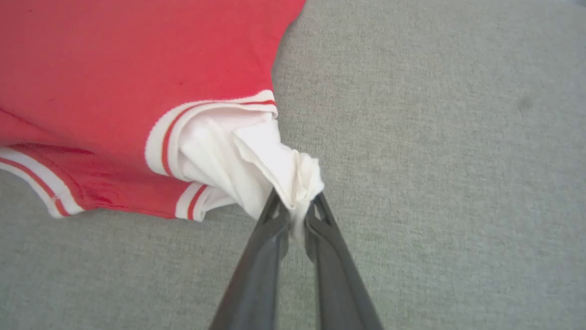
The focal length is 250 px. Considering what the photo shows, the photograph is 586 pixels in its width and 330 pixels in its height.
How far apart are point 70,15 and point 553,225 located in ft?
1.328

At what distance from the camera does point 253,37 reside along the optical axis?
18.9cm

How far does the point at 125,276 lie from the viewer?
0.458ft

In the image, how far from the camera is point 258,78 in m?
0.171

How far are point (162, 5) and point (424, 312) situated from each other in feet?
0.975

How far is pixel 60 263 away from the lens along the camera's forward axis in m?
0.141

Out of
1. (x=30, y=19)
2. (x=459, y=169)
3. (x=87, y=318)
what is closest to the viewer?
(x=87, y=318)

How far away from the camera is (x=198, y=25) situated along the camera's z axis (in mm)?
194

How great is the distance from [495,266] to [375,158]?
95 millimetres

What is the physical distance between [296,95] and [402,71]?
8.6 centimetres

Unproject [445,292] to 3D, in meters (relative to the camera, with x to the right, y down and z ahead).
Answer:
(0.087, 0.073, 0.140)

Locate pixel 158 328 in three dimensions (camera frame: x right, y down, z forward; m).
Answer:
(-0.075, 0.091, 0.132)

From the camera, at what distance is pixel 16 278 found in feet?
0.450

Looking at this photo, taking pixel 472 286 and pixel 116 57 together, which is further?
pixel 116 57

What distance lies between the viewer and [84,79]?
0.558ft

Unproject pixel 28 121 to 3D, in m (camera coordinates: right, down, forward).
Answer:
(-0.182, -0.030, 0.156)

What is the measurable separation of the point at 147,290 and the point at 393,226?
0.150 meters

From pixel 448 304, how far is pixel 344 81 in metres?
0.158

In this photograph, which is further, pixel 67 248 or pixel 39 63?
pixel 39 63

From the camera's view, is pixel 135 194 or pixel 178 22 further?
pixel 178 22

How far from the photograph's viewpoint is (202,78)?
17.1 cm

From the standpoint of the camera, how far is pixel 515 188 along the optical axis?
0.162m

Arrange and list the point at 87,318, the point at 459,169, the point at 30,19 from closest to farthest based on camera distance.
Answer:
the point at 87,318, the point at 459,169, the point at 30,19
